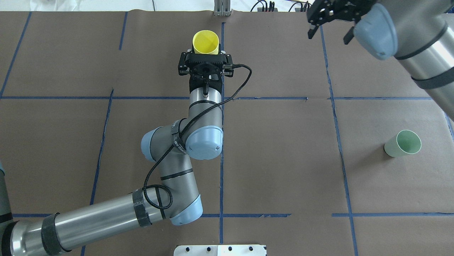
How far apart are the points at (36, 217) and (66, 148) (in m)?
0.219
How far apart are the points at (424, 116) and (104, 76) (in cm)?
117.5
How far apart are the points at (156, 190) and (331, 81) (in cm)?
73.1
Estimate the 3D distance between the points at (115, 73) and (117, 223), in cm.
61.9
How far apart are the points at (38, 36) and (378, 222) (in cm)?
139.3
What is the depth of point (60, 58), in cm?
94.3
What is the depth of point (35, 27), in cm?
99.9
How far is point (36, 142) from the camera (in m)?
0.830
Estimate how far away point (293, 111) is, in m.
0.883
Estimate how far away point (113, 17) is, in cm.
102.4
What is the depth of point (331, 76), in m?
0.933
